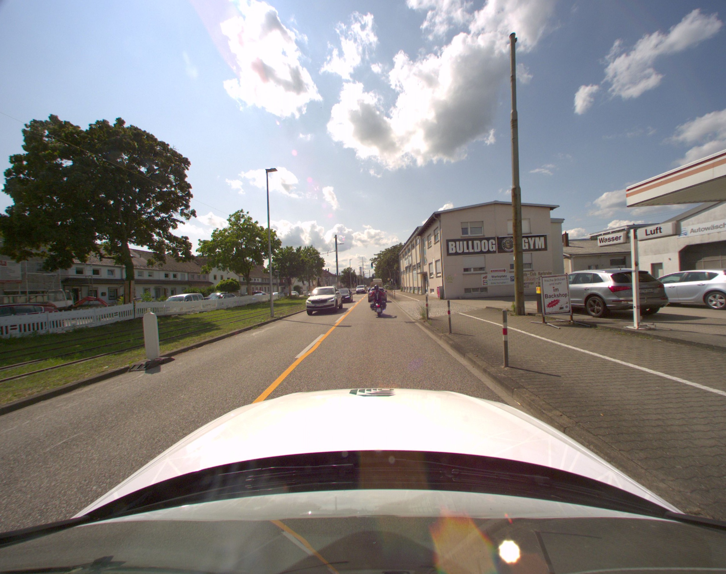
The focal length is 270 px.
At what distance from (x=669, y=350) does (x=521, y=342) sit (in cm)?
236

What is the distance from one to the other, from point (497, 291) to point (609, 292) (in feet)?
48.7

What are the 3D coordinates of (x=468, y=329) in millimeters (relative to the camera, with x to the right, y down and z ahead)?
(3060, 1326, 8296)

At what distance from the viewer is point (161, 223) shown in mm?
18831

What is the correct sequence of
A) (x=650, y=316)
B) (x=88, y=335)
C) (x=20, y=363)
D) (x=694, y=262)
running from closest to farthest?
1. (x=20, y=363)
2. (x=650, y=316)
3. (x=88, y=335)
4. (x=694, y=262)

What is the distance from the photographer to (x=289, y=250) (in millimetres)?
46527

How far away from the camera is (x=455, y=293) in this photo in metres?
23.5

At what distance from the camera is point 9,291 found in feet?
80.9

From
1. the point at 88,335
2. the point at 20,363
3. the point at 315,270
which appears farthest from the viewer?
the point at 315,270

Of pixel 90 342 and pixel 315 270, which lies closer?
pixel 90 342

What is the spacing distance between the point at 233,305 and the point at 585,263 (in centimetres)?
5065

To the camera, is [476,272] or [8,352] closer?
[8,352]

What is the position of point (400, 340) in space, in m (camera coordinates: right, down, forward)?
(0.92, 1.55, 7.80)

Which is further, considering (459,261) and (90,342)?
(459,261)

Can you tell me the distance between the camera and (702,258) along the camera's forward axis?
19124 millimetres

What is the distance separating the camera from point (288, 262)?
46683mm

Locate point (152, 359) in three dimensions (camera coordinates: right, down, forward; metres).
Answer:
(-5.00, 1.69, 6.30)

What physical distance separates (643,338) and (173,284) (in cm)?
5373

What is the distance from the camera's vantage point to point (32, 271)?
2633 cm

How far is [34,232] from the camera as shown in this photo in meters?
12.3

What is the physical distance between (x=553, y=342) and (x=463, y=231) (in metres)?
18.9

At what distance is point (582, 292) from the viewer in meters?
9.96

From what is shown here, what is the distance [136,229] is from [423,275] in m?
27.1
